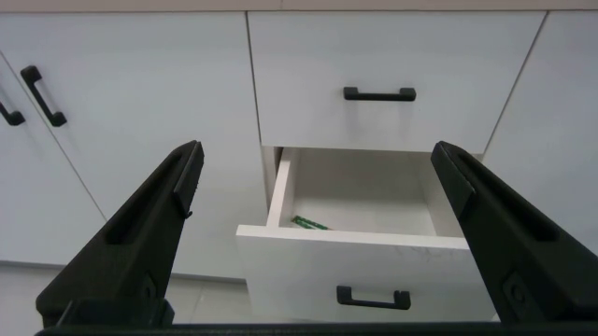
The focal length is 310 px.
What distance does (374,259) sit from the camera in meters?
0.400

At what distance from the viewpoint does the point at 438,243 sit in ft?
1.242

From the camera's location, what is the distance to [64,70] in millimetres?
483

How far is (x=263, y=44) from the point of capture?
1.417 ft

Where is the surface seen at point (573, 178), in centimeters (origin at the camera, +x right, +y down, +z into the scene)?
(48.1, 1.0, 54.0)

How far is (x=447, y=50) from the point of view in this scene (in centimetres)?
42.0

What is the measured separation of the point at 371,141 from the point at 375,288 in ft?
0.758

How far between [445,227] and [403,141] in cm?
19.1

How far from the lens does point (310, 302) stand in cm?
47.4

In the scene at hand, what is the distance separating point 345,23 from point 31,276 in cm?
112.9

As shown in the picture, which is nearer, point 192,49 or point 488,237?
point 488,237

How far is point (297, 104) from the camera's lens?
0.485 metres

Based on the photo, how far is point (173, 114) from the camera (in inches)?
20.24

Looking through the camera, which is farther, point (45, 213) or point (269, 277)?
point (45, 213)

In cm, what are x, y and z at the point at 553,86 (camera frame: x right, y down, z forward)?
(36.4, -12.4, 43.9)

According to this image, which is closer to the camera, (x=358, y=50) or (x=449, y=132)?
(x=358, y=50)

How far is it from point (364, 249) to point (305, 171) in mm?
368
